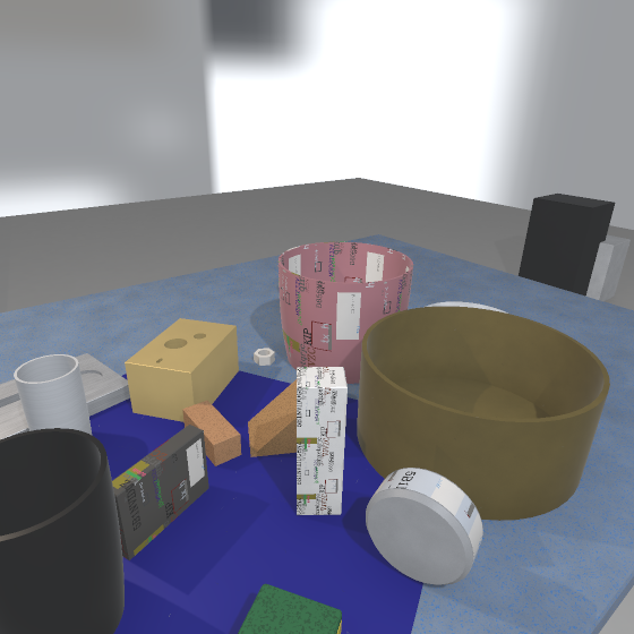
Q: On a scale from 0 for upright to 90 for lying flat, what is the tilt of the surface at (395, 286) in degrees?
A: ~0°.
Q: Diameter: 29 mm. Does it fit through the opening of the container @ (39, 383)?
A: Yes.
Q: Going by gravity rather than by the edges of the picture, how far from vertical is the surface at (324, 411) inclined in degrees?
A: ~0°.
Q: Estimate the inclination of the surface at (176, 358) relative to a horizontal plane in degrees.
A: ~0°.
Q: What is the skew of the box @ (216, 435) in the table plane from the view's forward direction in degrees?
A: ~38°.
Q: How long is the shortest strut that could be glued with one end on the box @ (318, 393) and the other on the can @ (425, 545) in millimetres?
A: ~34 mm.
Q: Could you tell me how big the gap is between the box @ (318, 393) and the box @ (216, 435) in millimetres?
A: ~76 mm.
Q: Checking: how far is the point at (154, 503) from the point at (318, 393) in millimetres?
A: ~166 mm.
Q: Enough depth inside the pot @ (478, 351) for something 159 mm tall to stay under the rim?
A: No.
